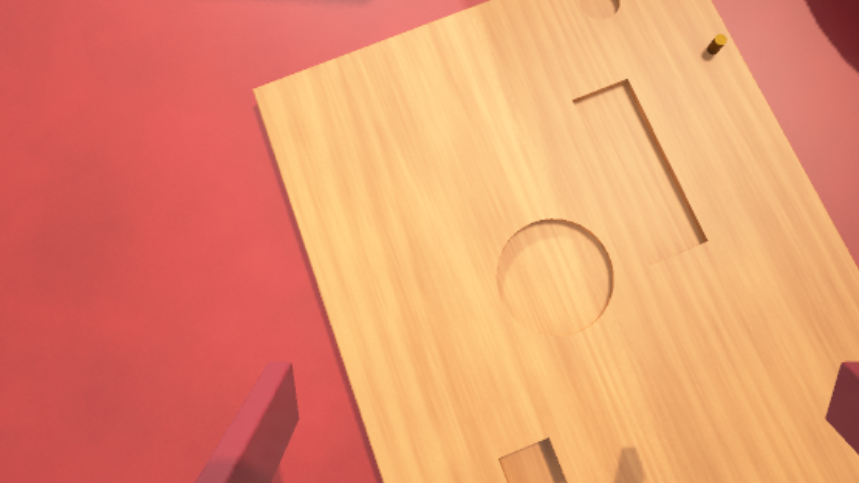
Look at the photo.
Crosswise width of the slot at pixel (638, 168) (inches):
0.8
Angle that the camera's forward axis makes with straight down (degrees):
11
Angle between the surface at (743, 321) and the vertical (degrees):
90
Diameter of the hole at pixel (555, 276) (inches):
1.5
